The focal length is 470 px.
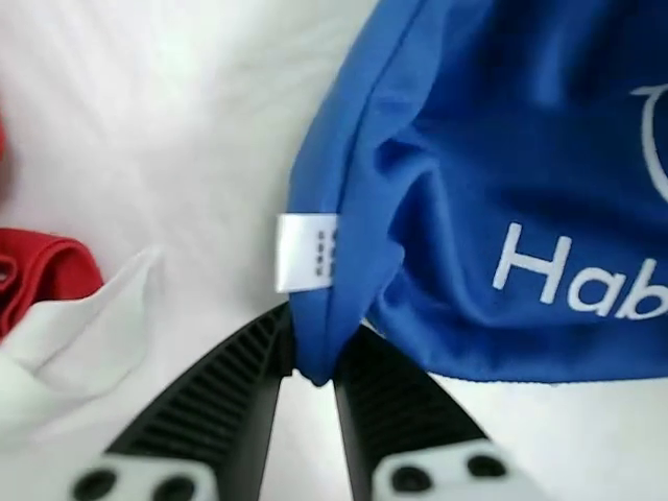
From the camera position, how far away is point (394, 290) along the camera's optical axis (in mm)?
137

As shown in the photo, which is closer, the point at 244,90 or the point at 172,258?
the point at 244,90

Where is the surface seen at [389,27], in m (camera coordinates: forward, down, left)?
(0.112, -0.053, -0.013)

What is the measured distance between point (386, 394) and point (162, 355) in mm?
97

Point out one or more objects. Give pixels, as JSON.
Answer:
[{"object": "white tag", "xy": [305, 251]}]

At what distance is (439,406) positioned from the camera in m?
0.092

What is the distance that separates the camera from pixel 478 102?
0.128 meters

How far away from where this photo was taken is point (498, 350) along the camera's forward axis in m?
0.148

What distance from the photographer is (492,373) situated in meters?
0.149

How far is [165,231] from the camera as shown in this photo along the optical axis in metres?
0.148

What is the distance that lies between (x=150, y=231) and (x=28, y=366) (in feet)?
0.162

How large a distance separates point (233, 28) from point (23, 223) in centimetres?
9.0

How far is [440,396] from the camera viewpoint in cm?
9.5

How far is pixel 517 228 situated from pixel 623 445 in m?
0.103

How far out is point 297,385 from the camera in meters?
0.168

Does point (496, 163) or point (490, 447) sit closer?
point (490, 447)

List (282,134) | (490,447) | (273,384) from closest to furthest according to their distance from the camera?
1. (490,447)
2. (273,384)
3. (282,134)

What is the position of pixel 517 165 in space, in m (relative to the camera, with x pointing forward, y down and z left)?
(0.131, -0.024, -0.051)
